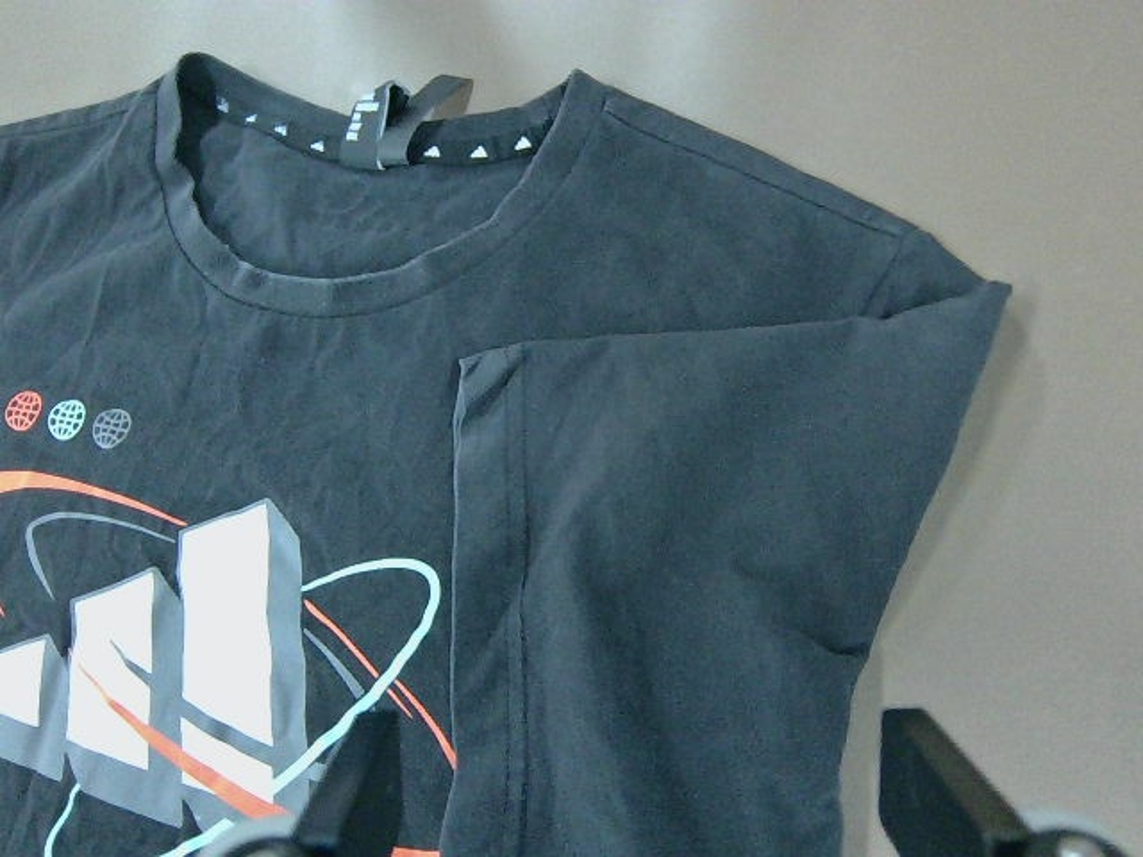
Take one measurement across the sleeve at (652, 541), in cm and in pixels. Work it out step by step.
Physical size ≈ 13.4 cm
Endpoints: (456, 537), (908, 548)
Size in the image = sqrt((908 - 456)^2 + (548 - 537)^2) = 452 px
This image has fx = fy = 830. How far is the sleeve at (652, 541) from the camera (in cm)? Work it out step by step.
Depth = focal length * physical size / size in the image = 830 * 13.4 / 452 = 24.6 cm
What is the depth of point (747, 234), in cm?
27.5
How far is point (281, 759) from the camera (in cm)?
25.5
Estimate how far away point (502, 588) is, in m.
0.253
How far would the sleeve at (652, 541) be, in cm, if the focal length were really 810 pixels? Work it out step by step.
Depth = focal length * physical size / size in the image = 810 * 13.4 / 452 = 24.0 cm
